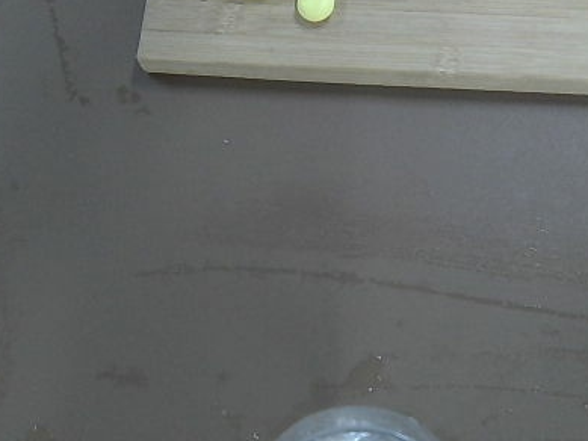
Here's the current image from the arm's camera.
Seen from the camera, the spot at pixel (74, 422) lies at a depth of 0.38 m.
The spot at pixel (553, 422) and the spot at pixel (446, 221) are 0.12 m apart.
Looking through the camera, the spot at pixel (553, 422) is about 0.36 m away.
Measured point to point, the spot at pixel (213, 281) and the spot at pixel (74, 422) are 0.11 m apart.
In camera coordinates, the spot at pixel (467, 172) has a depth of 0.40 m.
